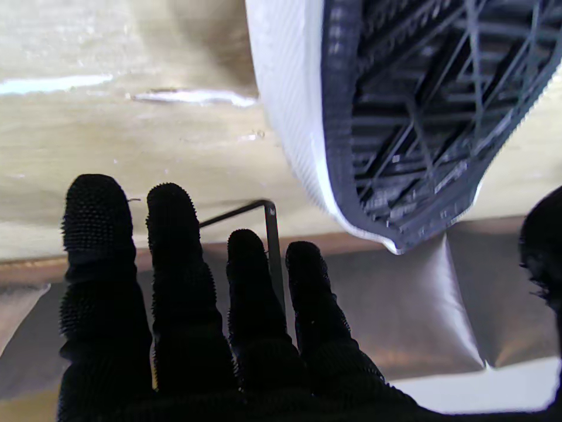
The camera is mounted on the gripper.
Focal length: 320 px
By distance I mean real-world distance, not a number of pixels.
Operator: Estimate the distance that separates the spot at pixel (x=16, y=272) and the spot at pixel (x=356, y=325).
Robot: Looks like 49.2 centimeters.
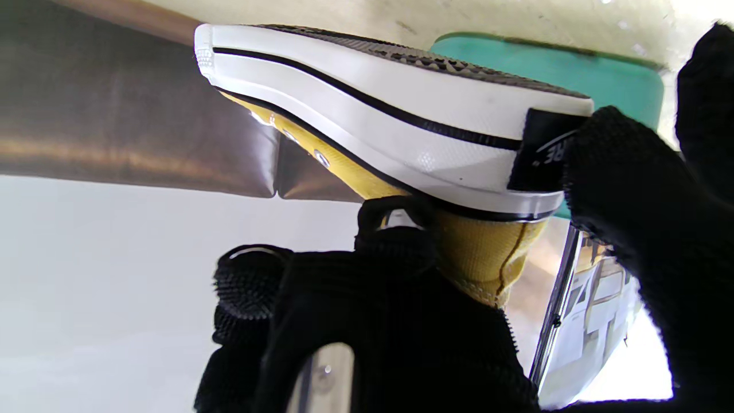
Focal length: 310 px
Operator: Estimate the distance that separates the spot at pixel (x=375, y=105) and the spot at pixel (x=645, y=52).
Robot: Looks like 26.7 centimeters.
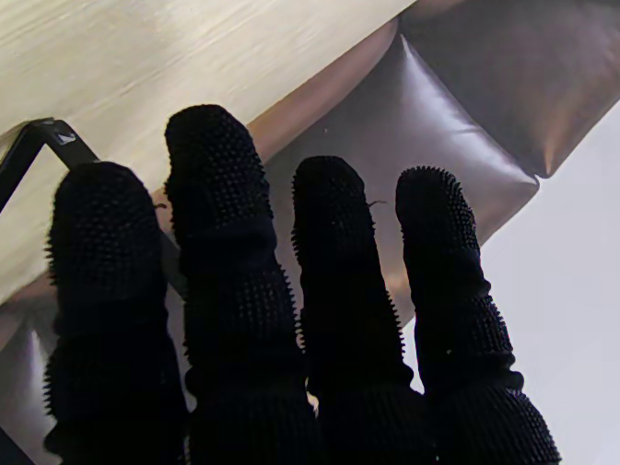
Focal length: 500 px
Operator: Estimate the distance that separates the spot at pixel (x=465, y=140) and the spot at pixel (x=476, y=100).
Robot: Looks like 4.3 centimeters.
